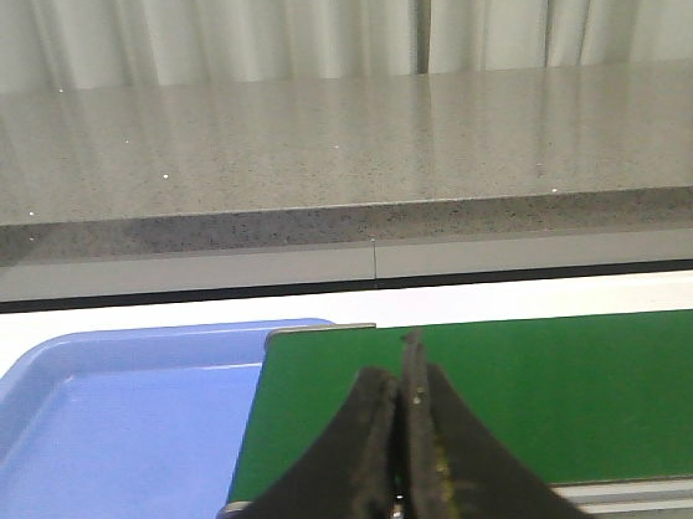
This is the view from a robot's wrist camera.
Report fingertip-to-blue tray at pixel [122, 422] range. In inches, please. A rough figure will do. Answer in a sentence.
Distance from the claw tips to the blue tray at pixel [122, 422] is estimated at 16 inches.
How far must the jaws travel forward to reach the level of the green conveyor belt at pixel [677, 391]? In inches, please. A rough figure will do. Answer in a sentence.
The forward offset of the green conveyor belt at pixel [677, 391] from the gripper's fingertips along the tool axis is 9 inches.
How far does the green conveyor belt at pixel [677, 391] sit to either side of the jaws? In inches, please. A rough figure will do. Answer in a sentence.
Measured left/right from the fingertips, the green conveyor belt at pixel [677, 391] sits 7 inches to the right.
